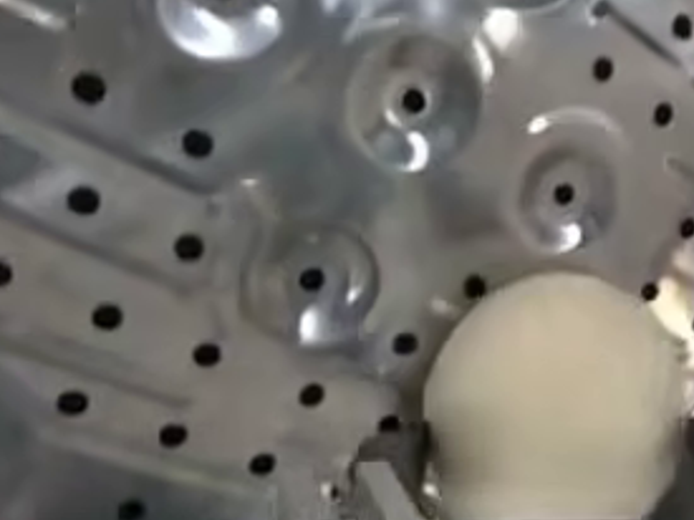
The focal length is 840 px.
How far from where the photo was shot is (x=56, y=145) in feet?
0.62

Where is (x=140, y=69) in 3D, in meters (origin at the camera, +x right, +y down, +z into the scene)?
(-0.042, -0.040, 0.188)

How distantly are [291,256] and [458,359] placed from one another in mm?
59

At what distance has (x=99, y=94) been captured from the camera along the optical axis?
0.618 ft

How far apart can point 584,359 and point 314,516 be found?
0.311 ft

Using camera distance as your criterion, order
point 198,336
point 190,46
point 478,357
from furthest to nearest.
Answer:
1. point 478,357
2. point 198,336
3. point 190,46

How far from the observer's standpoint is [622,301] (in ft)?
0.77

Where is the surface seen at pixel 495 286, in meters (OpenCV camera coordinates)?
(0.040, 0.007, 0.223)

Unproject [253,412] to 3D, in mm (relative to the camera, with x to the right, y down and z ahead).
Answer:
(-22, 38, 220)

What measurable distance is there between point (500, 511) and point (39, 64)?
5.94 inches

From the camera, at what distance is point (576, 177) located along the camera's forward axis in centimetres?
22.0

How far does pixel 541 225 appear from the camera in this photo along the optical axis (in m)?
0.22

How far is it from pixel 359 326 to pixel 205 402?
0.04m

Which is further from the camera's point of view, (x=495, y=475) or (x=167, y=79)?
(x=495, y=475)

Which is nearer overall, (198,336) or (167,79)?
(167,79)

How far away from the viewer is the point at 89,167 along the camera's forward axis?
19.3cm

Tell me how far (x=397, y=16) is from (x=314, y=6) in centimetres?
1.9

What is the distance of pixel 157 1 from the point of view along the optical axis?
0.18 metres

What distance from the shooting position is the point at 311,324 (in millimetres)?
216

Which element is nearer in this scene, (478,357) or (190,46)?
(190,46)

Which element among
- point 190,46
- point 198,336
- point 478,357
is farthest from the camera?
point 478,357

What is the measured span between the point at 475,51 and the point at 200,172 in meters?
0.07

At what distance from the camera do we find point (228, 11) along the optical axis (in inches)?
7.42
